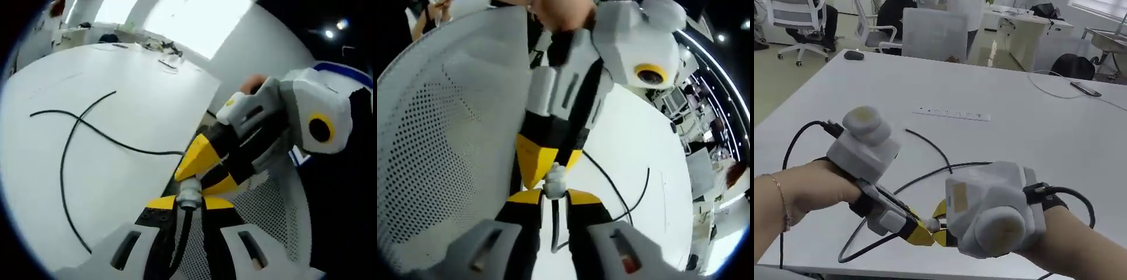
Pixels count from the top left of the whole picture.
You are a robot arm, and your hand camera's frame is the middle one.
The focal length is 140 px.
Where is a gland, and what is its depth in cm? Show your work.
Pixel: (556, 179)
Edges: (545, 181), (565, 180)
Size in pixels = √((565 - 545)² + (181 - 180)²) = 20 px
Physical size ≈ 1.7 cm
Distance = focal length · physical size / size in pixels = 140 · 1.7 / 20 = 11.9 cm
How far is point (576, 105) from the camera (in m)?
0.129
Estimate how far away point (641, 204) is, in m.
0.327
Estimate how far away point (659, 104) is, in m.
2.739
